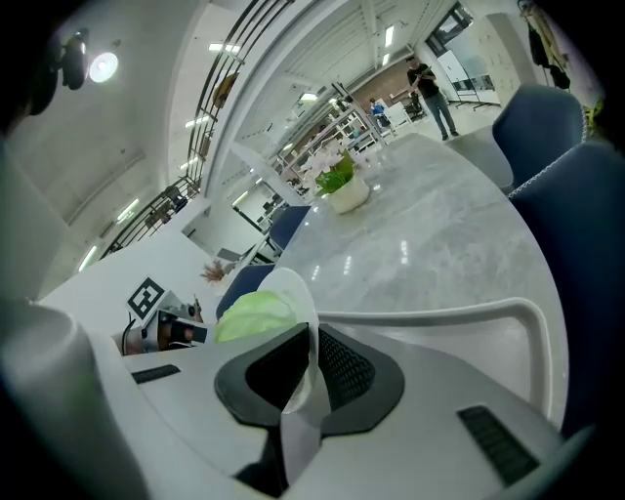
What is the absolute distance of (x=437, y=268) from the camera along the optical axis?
0.157 meters

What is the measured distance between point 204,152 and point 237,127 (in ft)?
5.683

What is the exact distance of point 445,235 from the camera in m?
0.170

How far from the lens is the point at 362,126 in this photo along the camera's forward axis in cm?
184.2

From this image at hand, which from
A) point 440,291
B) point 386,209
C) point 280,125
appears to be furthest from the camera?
point 280,125

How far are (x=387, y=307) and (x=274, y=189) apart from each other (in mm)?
3243

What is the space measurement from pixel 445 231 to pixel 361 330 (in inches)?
7.22

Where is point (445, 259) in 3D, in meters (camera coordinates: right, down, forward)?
(0.168, 0.007, 0.153)

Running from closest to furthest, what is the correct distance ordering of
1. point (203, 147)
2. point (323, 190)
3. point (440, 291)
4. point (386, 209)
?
point (440, 291), point (386, 209), point (323, 190), point (203, 147)

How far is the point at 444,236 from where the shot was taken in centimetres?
17.0

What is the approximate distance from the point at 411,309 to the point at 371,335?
57 millimetres

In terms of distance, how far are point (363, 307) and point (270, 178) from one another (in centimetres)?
315.9

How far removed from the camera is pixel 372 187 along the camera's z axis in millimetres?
427

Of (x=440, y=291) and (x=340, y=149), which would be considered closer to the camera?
(x=440, y=291)

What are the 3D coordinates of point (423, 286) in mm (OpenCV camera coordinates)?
(134, 41, 157)

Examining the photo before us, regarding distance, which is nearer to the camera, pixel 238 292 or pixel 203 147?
pixel 238 292

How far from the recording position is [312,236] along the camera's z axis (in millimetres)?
511

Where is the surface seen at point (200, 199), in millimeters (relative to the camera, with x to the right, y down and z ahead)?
(-3410, -1620, 3641)

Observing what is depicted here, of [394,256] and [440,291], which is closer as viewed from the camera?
[440,291]

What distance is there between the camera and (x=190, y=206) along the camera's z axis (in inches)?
135.68

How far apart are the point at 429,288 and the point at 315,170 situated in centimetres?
35.5

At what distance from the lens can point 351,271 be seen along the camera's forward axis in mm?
269

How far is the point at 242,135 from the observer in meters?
2.390
